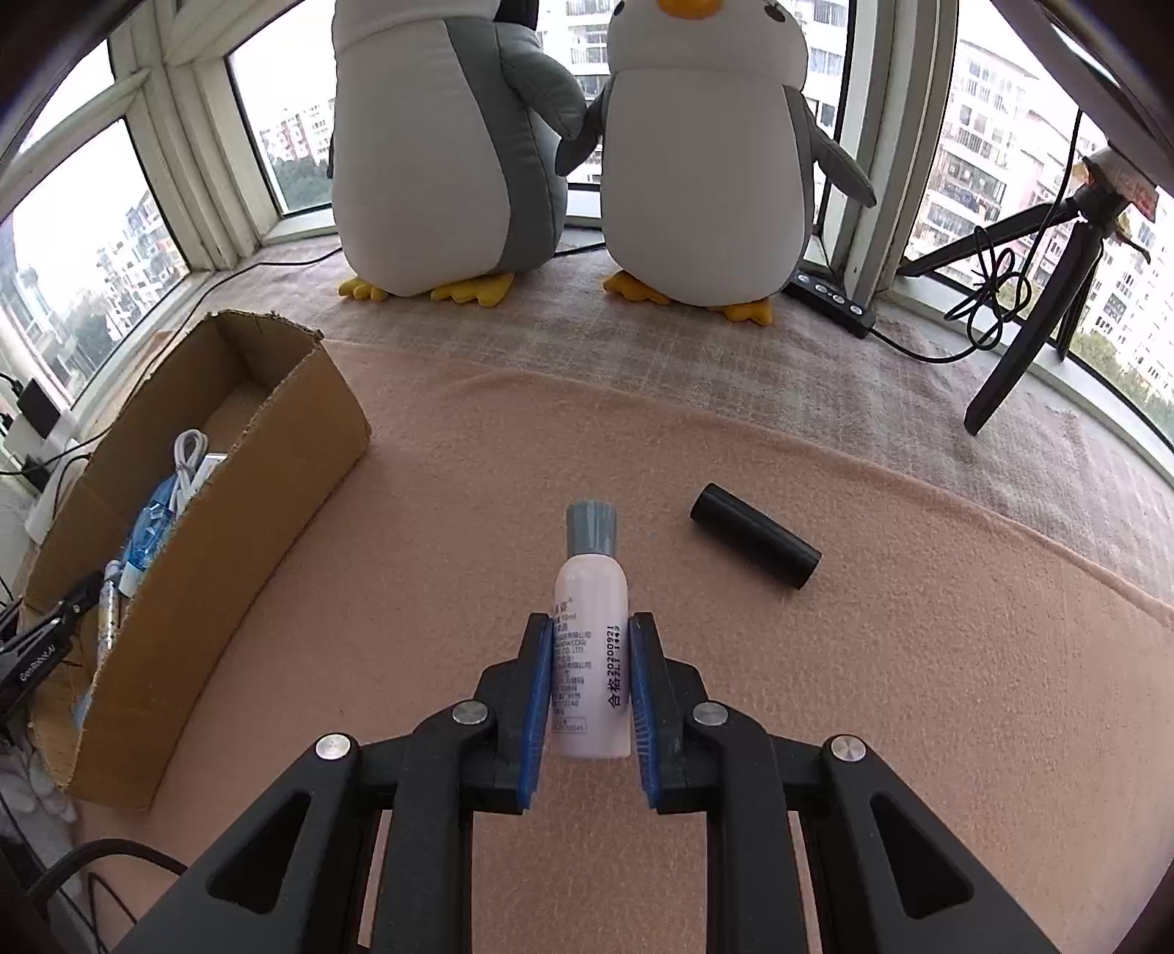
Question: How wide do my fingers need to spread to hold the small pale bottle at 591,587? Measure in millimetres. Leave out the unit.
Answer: 18

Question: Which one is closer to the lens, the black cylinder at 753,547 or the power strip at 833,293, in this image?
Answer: black cylinder

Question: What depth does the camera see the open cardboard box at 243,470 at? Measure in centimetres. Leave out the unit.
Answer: 13.6

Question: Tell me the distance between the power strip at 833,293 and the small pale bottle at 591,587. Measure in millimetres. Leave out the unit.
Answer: 269

